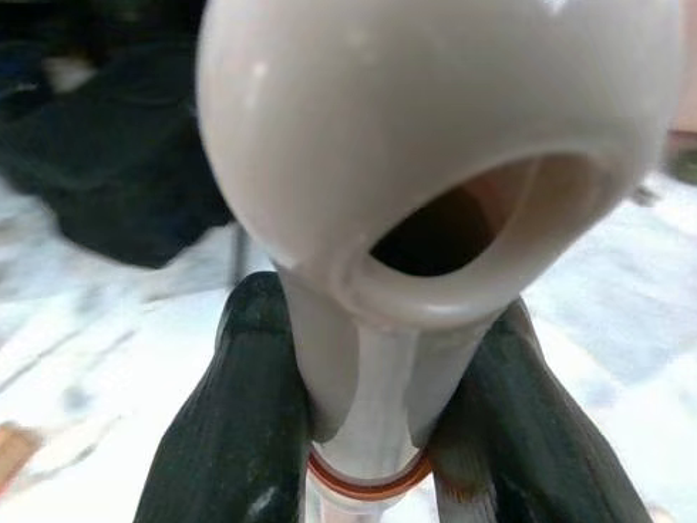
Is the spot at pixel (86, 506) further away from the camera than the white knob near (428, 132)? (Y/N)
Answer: Y
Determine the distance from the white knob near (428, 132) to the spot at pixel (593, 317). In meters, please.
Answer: 0.976 m
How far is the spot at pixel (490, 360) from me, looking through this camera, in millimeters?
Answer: 69 mm
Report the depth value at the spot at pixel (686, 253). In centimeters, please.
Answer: 100.5 cm
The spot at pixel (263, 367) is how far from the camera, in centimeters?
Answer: 7.0 cm
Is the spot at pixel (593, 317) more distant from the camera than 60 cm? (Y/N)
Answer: Y
